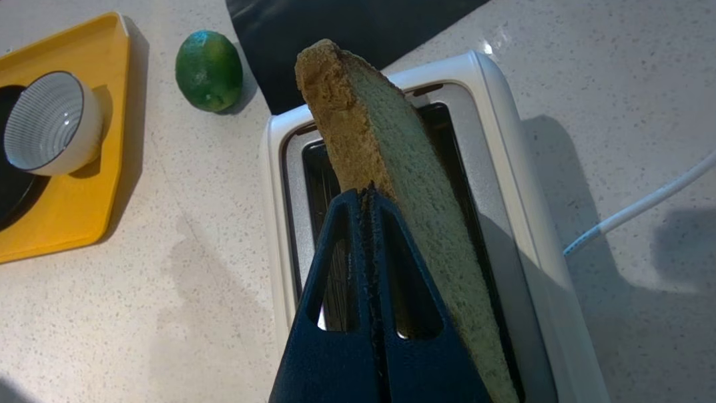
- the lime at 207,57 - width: 0.06 m
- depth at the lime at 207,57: 0.41 m
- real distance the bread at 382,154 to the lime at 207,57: 0.34 m
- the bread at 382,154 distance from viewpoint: 0.12 m
